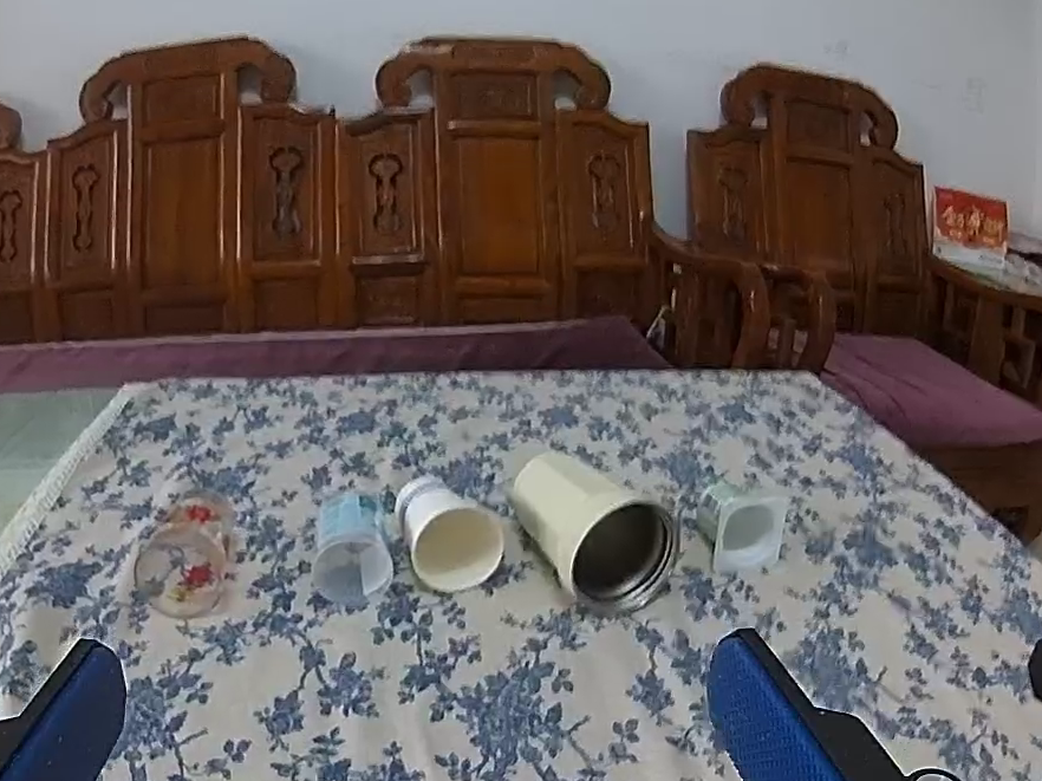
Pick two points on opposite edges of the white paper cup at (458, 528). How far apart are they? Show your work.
Actual size ≈ 7.1 cm
Edge pixels: (406, 546), (497, 515)
Size in pixels = sqrt((497 - 406)^2 + (546 - 515)^2) = 96 px
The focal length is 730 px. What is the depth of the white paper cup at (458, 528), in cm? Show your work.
Depth = focal length * actual size / size in pixels = 730 * 7.1 / 96 = 54.0 cm
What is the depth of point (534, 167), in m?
1.520
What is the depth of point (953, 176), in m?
1.504
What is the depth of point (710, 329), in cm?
119.3
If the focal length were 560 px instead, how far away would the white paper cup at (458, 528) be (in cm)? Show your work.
Depth = focal length * actual size / size in pixels = 560 * 7.1 / 96 = 41.4 cm
